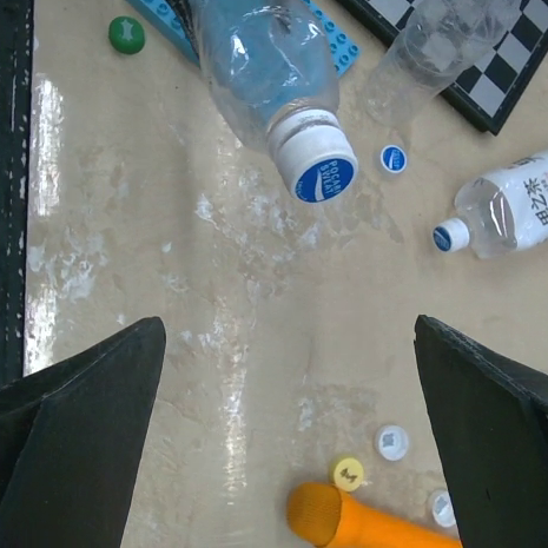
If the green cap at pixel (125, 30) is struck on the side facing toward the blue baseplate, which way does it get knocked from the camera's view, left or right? left
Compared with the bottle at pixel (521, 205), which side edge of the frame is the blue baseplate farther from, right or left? right
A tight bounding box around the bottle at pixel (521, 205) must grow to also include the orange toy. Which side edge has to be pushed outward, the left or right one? left
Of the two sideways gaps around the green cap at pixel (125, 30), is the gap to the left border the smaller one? yes
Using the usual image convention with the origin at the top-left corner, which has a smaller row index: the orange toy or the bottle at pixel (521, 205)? the bottle
